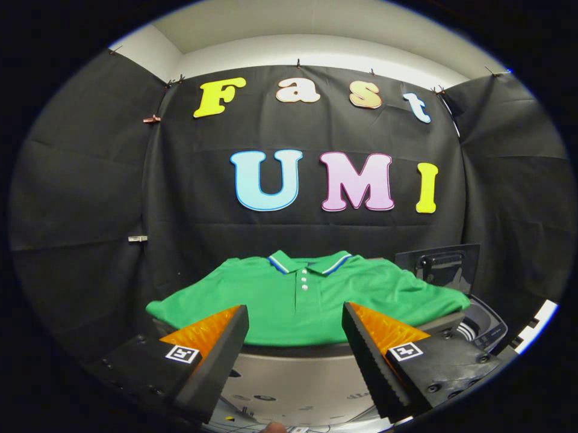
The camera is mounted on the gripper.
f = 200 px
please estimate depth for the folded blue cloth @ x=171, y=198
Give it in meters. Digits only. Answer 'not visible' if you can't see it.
not visible
